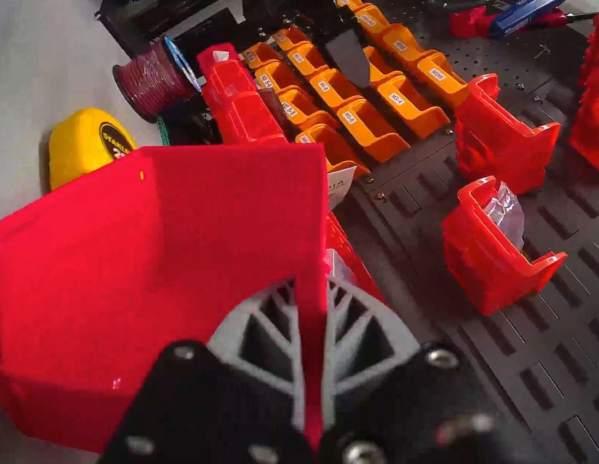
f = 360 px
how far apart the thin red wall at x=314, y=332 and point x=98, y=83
Straight-line distance, the thin red wall at x=314, y=332 to point x=98, y=83: 0.425 meters.
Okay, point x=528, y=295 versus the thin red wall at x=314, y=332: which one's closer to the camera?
Depth-wise, of point x=528, y=295 and the thin red wall at x=314, y=332, the nearer is the thin red wall at x=314, y=332.
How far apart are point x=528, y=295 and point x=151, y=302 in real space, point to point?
The 3D distance between point x=528, y=295 and point x=151, y=302 comes to 0.428 meters.
